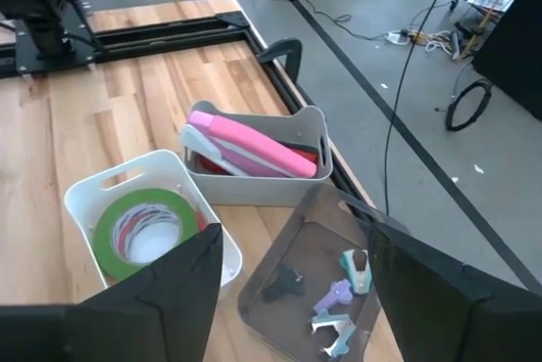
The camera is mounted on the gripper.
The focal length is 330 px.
the white bin near 82,193 depth along approach from the fingertips (centimetres)	26
the pink stapler near 250,145 forward distance from tips along the tool axis (centimetres)	31
the white bin near 82,193 offset left or right of the gripper (centimetres; positive means right)	-23
sideways offset of the pink stapler near 250,145 from fingertips (centimetres; positive means right)	-3
